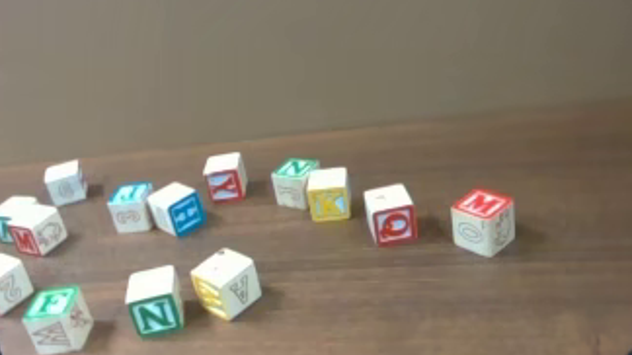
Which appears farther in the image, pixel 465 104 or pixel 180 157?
pixel 180 157

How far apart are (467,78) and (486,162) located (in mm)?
108

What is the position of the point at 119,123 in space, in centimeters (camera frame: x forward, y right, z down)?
(66.5, -20.7, -5.7)

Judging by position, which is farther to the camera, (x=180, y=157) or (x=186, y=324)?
(x=180, y=157)

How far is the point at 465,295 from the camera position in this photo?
1.256 feet

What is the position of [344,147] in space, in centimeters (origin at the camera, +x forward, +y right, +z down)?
(59.4, 2.6, -2.9)

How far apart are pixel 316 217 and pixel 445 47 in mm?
213

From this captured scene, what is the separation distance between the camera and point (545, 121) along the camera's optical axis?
564 millimetres

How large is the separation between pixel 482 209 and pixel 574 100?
9.59 inches

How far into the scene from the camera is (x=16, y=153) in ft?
2.30

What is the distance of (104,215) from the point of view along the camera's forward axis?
559 millimetres

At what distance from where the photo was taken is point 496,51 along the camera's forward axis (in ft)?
1.89

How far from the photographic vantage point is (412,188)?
50.5 centimetres

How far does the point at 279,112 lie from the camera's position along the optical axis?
0.63 meters

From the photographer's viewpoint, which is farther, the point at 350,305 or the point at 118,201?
the point at 118,201

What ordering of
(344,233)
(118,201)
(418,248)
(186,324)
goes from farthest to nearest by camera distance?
(118,201) → (344,233) → (418,248) → (186,324)

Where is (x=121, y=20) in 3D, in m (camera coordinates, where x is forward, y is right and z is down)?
(0.605, -0.188, -0.153)

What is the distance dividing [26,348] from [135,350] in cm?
8.0

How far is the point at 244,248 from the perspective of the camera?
47.1 centimetres

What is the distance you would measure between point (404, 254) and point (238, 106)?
0.28 m

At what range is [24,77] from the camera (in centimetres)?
65.0

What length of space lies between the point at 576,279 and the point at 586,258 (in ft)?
0.08

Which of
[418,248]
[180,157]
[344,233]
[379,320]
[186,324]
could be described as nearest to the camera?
[379,320]
